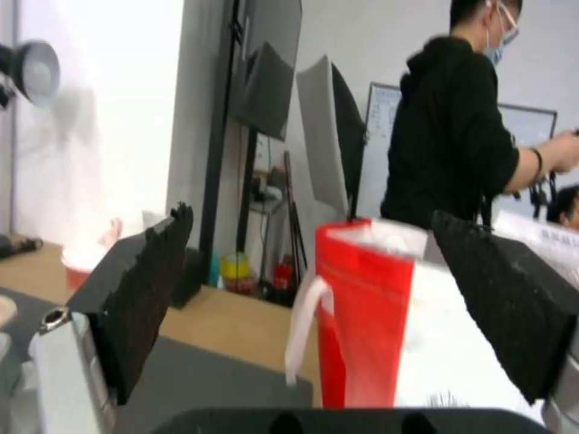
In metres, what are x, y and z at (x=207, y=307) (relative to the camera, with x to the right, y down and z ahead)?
(-0.222, 0.184, 0.789)

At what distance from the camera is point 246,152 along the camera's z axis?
1489mm

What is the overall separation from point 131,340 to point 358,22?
122.19 inches

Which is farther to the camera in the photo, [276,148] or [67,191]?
[276,148]

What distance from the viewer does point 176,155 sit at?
91.4 centimetres

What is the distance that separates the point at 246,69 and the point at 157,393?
0.80 m

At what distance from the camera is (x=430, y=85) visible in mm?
945

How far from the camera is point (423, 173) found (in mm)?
974

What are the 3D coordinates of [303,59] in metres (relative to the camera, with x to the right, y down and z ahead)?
(0.132, -1.157, 2.883)

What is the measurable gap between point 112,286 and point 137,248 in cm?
1.5

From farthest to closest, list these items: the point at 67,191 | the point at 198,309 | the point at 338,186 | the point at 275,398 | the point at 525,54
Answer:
1. the point at 525,54
2. the point at 338,186
3. the point at 67,191
4. the point at 198,309
5. the point at 275,398

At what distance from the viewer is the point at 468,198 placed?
95.2 cm

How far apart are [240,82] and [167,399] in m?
0.75

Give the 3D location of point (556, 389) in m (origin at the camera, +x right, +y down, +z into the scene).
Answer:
(0.068, 0.033, 0.074)

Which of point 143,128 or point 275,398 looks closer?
point 275,398

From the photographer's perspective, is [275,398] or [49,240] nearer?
[275,398]

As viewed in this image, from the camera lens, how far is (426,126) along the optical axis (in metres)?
0.96

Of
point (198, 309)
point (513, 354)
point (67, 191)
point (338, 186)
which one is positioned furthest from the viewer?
point (338, 186)

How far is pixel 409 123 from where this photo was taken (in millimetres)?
1002

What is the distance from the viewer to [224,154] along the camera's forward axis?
3.947ft

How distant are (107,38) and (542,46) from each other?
3.14m

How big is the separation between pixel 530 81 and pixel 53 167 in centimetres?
326.8

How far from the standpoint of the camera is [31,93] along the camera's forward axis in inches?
28.60
